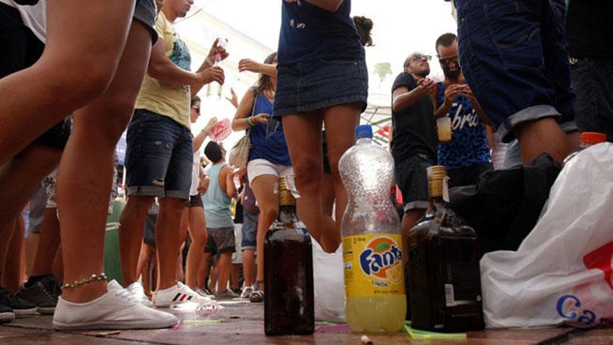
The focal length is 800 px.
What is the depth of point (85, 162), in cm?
153.8
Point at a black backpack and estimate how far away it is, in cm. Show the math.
Pixel: (505, 202)
Edge pixels: (471, 226), (559, 166)
Apparent size = √((559 − 471)² + (226 − 166)²) = 107 px
Actual size ≈ 20.3 cm
Depth = focal length × actual size ÷ apparent size = 800 × 20.3 ÷ 107 = 151.8 cm
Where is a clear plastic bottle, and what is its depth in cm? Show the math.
Pixel: (370, 240)
Edge pixels: (363, 125), (377, 332)
Apparent size = √((377 − 363)² + (332 − 125)²) = 207 px
Actual size ≈ 35.4 cm
Depth = focal length × actual size ÷ apparent size = 800 × 35.4 ÷ 207 = 136.8 cm
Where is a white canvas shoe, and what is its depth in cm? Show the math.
Pixel: (110, 313)
Edge pixels: (56, 311), (175, 317)
Apparent size = √((175 − 56)² + (317 − 311)²) = 119 px
Actual size ≈ 22.9 cm
Depth = focal length × actual size ÷ apparent size = 800 × 22.9 ÷ 119 = 153.9 cm
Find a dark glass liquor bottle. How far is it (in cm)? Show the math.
Pixel: (444, 266)
Edge pixels: (435, 166), (450, 330)
Apparent size = √((450 − 435)² + (330 − 166)²) = 165 px
Actual size ≈ 28.1 cm
Depth = focal length × actual size ÷ apparent size = 800 × 28.1 ÷ 165 = 136.2 cm
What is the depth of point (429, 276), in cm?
136.1
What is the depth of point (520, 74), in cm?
176.9
